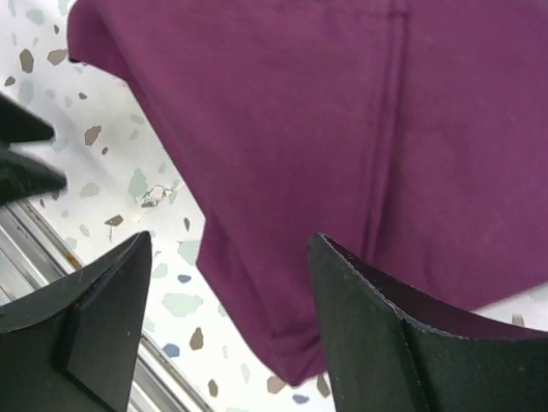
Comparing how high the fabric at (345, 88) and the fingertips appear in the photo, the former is higher.
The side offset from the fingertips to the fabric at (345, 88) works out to 2.1 inches right.
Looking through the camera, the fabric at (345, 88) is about 7.5 inches away.
